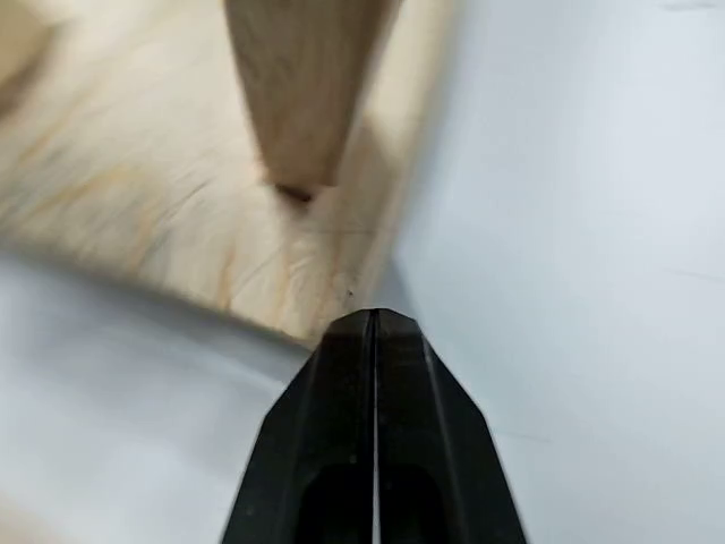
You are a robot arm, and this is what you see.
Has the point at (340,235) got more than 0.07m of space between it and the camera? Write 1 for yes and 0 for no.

1

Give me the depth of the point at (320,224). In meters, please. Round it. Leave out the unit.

0.10

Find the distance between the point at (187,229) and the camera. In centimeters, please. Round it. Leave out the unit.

11

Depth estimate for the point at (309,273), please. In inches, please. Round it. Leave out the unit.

4

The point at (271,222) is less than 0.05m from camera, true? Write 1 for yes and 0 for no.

0

